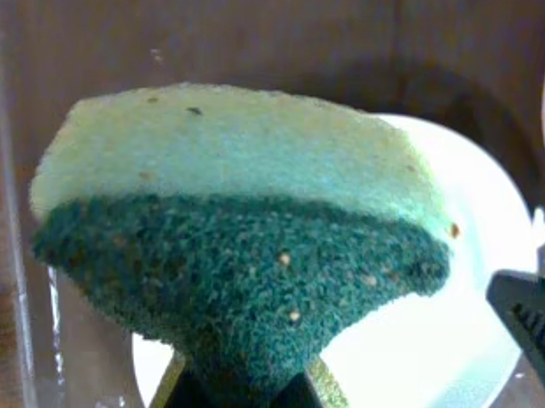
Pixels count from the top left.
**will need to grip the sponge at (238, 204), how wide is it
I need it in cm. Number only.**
4.5

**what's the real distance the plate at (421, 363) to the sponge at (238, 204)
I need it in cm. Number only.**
25.8

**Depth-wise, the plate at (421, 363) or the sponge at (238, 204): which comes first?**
sponge

